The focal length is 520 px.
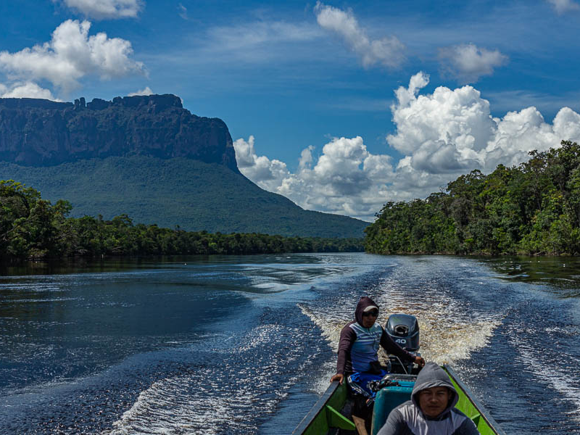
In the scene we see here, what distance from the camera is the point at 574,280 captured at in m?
34.1

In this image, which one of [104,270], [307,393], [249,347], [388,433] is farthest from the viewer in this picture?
[104,270]

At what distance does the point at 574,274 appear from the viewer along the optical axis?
39.0 meters

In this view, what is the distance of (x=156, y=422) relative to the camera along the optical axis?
29.5 ft

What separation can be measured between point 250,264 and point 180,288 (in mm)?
35481

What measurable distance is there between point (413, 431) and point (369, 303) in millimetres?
2891

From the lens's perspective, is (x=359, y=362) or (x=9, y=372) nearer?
(x=359, y=362)

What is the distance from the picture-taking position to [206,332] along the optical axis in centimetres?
1808

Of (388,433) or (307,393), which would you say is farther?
(307,393)

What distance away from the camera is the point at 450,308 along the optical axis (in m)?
22.5

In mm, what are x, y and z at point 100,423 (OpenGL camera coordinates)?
(-3259, -3536, -8905)

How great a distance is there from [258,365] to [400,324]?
4.33m

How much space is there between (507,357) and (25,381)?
39.1 ft

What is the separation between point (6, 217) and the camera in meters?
64.8

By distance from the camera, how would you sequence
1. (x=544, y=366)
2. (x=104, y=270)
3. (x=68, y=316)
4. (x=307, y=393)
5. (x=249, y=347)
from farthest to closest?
(x=104, y=270) → (x=68, y=316) → (x=249, y=347) → (x=544, y=366) → (x=307, y=393)

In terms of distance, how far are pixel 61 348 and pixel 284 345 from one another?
650cm

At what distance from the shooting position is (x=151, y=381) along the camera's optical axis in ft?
37.8

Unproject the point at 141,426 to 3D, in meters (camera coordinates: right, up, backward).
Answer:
(-2.52, -3.53, -8.74)

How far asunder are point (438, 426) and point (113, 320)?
18.3 meters

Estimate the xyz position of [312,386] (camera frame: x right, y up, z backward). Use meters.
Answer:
(0.48, -3.68, -11.28)

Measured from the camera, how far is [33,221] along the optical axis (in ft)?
236

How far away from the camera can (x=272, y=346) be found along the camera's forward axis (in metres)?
15.6

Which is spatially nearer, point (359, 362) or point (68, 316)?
point (359, 362)
